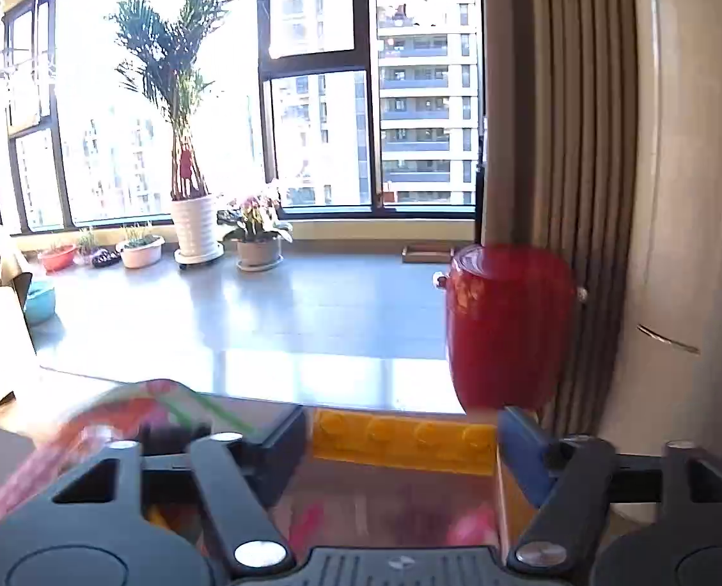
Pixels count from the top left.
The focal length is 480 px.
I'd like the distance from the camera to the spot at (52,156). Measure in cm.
Approximately 338.5cm
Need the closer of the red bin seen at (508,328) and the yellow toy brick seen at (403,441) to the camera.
The yellow toy brick
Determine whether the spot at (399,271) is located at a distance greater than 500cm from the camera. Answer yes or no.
No
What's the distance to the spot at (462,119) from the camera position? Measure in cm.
Approximately 301.1cm
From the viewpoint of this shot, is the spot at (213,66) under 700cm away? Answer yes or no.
Yes
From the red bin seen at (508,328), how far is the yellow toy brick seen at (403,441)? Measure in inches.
Approximately 30.4in
